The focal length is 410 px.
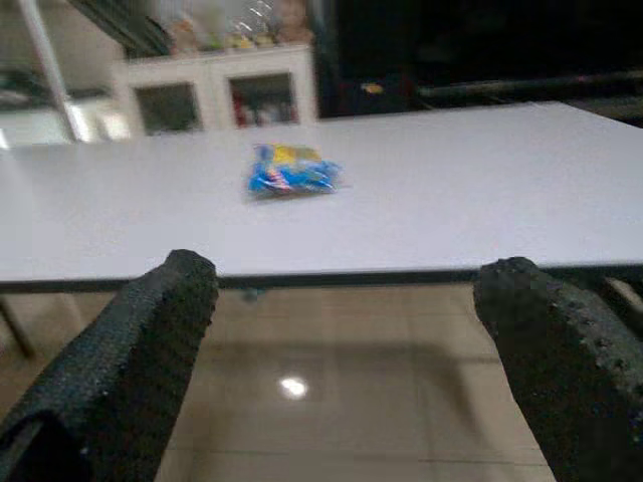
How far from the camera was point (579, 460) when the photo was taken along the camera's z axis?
2.69 inches

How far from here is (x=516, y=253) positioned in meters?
0.326

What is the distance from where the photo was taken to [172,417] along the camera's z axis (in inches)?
3.08

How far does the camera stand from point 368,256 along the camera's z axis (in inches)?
13.51

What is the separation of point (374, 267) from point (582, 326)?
0.851ft

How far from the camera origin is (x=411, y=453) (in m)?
0.890

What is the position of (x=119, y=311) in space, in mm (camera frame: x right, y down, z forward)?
(-35, 12, 69)

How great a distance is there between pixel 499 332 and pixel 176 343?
7.1 centimetres

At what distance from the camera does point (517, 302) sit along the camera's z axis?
0.282 feet

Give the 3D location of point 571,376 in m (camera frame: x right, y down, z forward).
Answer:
(0.042, 0.023, 0.069)

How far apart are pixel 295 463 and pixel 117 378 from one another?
3.155 feet

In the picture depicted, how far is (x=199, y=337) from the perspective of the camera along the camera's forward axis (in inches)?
3.65

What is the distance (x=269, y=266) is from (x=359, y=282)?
3.00 inches

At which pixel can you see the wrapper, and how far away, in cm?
(291, 171), 48.1 cm

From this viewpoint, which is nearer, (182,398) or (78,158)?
(182,398)

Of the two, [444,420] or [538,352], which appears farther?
[444,420]

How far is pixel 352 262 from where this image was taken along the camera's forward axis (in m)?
0.337

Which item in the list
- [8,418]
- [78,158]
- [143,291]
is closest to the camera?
[8,418]
